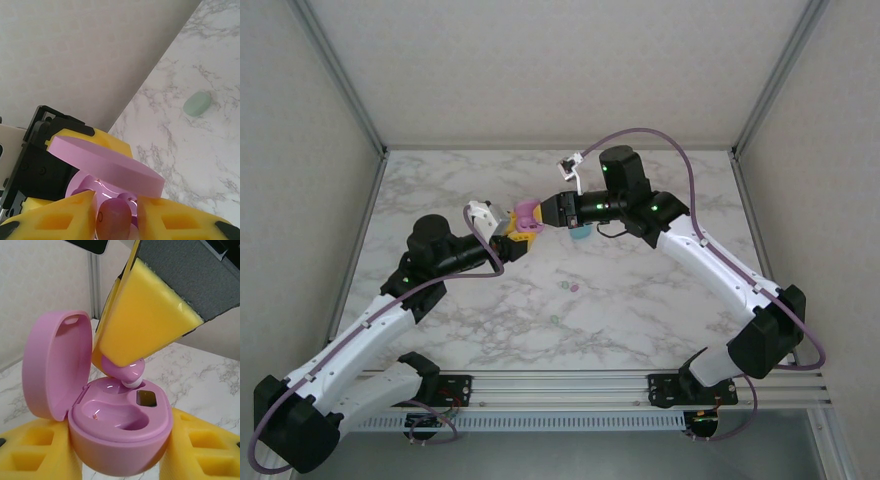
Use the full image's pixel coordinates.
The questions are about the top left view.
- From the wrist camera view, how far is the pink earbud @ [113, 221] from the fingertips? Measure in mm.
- The fingertips are 12 millimetres from the pink earbud @ [113, 221].
